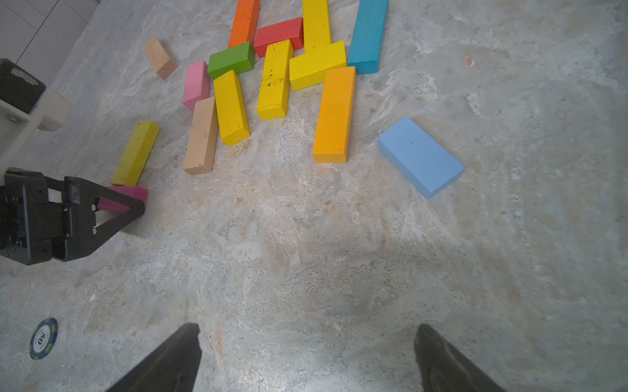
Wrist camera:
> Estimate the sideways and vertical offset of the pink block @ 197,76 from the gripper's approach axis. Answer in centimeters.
Left: 14.8 cm, then up: 10.2 cm
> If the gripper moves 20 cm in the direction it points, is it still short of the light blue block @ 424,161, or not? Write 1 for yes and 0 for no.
0
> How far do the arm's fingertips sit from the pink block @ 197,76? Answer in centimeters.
33.0 cm
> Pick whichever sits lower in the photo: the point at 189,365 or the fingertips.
The point at 189,365
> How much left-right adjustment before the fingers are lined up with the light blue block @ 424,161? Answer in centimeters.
Right: 8.9 cm
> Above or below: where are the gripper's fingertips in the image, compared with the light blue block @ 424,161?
Below
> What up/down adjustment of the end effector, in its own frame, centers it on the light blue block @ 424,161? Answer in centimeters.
Up: 4.3 cm
